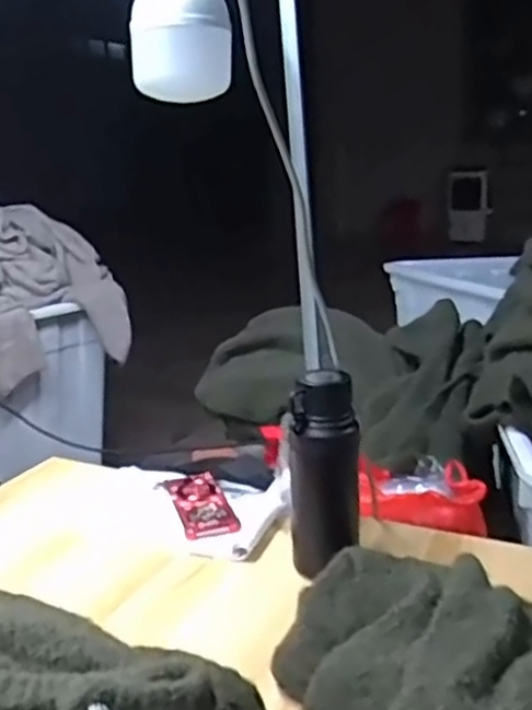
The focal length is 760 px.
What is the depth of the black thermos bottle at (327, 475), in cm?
91.0
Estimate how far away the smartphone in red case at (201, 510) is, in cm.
107.3
